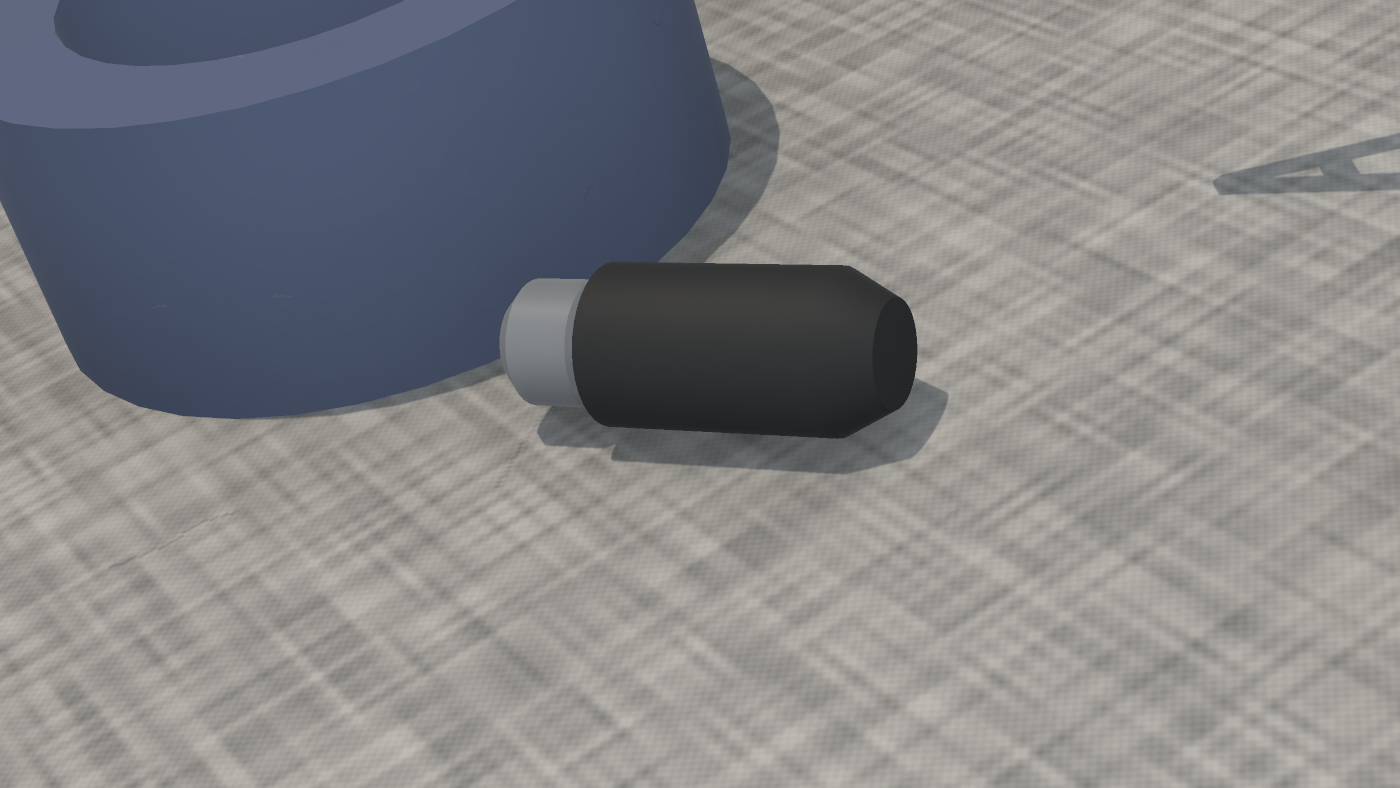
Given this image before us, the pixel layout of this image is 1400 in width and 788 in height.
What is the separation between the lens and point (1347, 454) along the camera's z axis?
281 mm

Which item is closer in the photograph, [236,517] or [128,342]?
[236,517]

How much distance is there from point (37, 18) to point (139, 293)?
5.3 centimetres

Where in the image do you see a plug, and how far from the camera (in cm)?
(714, 347), 30.1 cm

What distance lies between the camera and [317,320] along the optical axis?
338mm

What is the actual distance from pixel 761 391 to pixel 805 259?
2.07 inches

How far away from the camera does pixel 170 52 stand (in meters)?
0.398

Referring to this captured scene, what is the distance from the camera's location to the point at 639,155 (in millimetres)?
351

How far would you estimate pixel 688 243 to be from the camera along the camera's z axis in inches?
14.18

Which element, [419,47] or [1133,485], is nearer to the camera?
[1133,485]

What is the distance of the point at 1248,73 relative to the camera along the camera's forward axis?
1.184ft

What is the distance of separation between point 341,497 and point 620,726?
70 mm

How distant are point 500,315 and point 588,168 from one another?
0.024m

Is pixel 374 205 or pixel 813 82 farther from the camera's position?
pixel 813 82

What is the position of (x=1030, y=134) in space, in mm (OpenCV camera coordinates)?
(49, -38, 362)

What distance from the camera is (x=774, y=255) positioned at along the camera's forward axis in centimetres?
35.1

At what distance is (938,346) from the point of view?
32.1 centimetres

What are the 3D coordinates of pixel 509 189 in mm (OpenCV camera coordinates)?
(-26, -28, 336)
